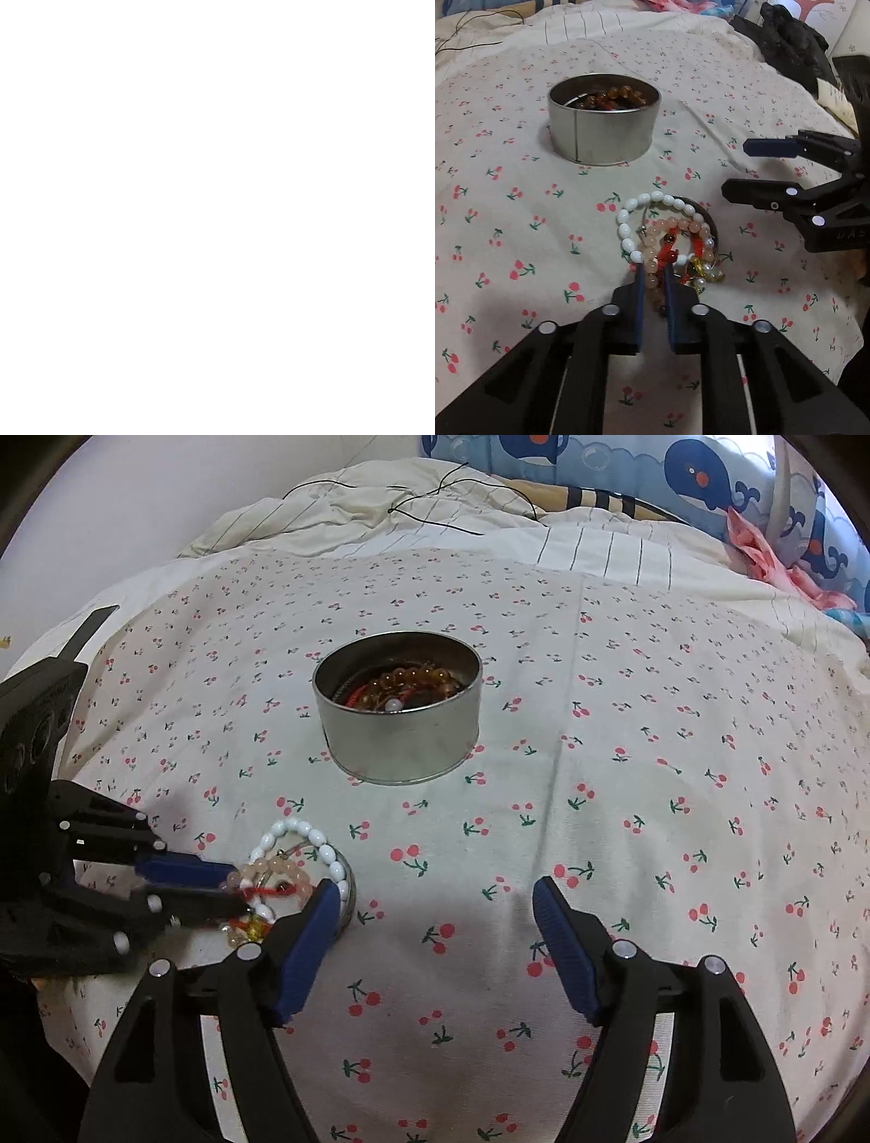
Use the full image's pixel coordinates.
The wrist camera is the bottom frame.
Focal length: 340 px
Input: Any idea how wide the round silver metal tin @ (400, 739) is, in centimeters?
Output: Approximately 9 centimeters.
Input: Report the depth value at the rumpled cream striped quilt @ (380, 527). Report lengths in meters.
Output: Looks like 0.57 meters.
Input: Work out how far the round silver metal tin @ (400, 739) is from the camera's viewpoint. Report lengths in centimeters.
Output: Its depth is about 16 centimeters.
